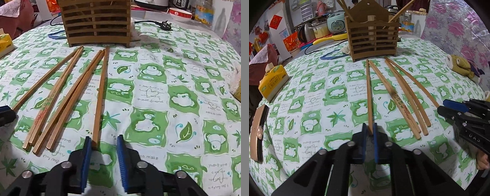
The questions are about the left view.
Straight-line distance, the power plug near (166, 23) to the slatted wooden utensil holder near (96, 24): 25 centimetres.
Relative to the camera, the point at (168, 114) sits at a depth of 14 centimetres.
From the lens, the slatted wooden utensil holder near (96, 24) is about 24 centimetres away.
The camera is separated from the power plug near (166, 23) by 36 centimetres.
